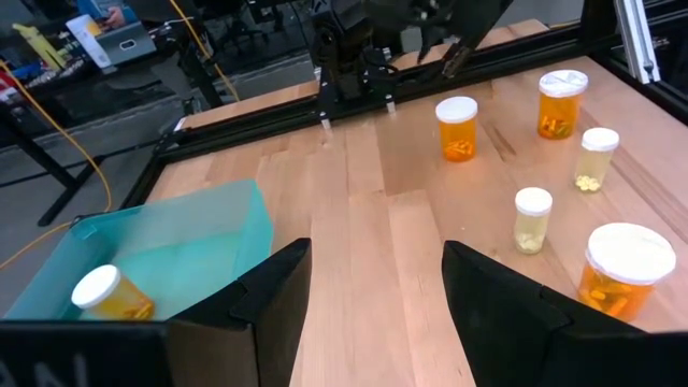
How far forward until the jaws are level with the small medicine bottle located at column 564, row 82? A rough figure will do. Reply in plain English.
Answer: Projected onto the approach axis, the distance from the fingertips to the small medicine bottle located at column 564, row 82 comes to 30 centimetres.
How far forward until the jaws are level with the white cap located at column 631, row 254? A rough figure will do. Reply in plain English.
Answer: Projected onto the approach axis, the distance from the fingertips to the white cap located at column 631, row 254 comes to 10 centimetres.
You're looking through the wrist camera. How would you move to aim straight at the small medicine bottle located at column 564, row 82? A rough figure will do. Reply in plain English.
Answer: Before approaching the small medicine bottle located at column 564, row 82, the arm must first move 22 centimetres to the right and 5 centimetres up.
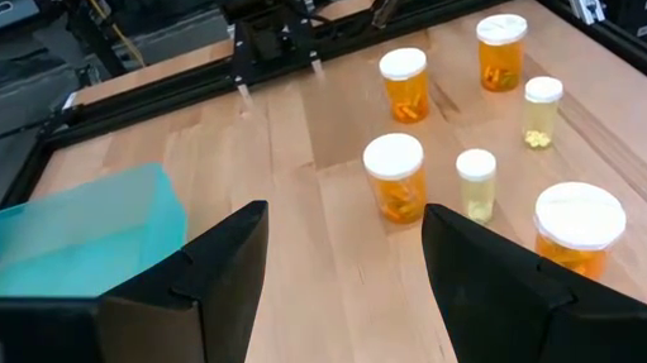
How far forward until the jaws are level with the white cap located at column 580, row 218? A rough figure will do. Reply in plain English.
Answer: Projected onto the approach axis, the distance from the fingertips to the white cap located at column 580, row 218 comes to 11 centimetres.
How far forward until the jaws are level with the small medicine bottle located at column 395, row 152? A rough figure will do. Reply in plain English.
Answer: Projected onto the approach axis, the distance from the fingertips to the small medicine bottle located at column 395, row 152 comes to 20 centimetres.
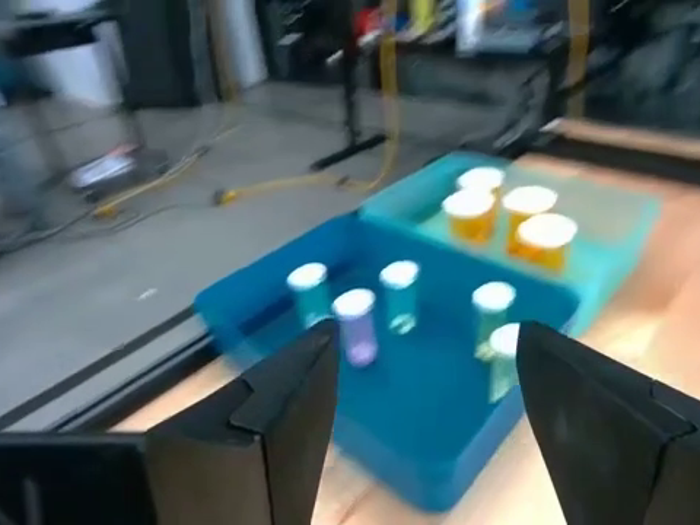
How far forward until the jaws are level with the white cap located at column 495, row 293? A rough figure will do. Reply in plain English.
Answer: Projected onto the approach axis, the distance from the fingertips to the white cap located at column 495, row 293 comes to 24 centimetres.
